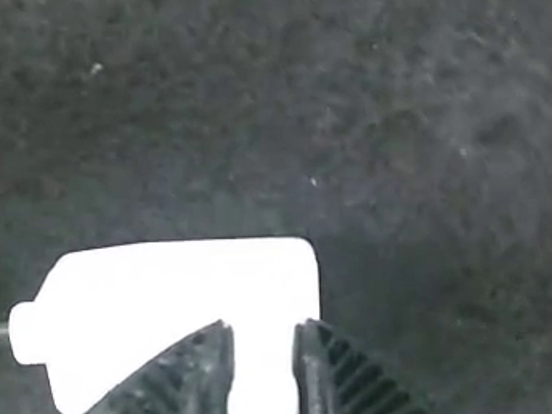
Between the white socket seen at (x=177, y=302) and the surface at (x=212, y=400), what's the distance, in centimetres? 2.7 centimetres
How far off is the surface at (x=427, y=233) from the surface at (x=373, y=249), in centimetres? 1.0 centimetres
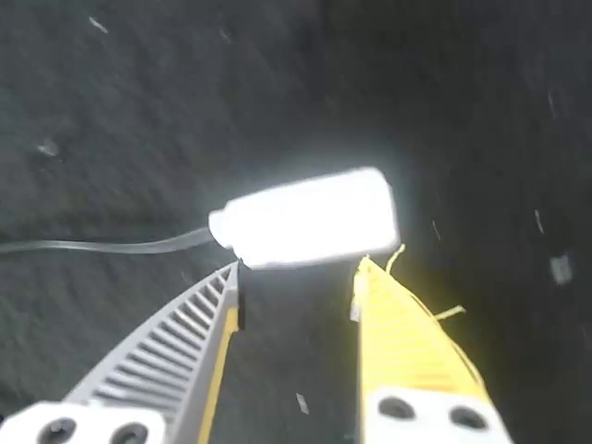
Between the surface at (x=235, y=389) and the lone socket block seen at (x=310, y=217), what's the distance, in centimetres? 7.4 centimetres
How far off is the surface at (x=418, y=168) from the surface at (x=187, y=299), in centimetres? 9.4 centimetres
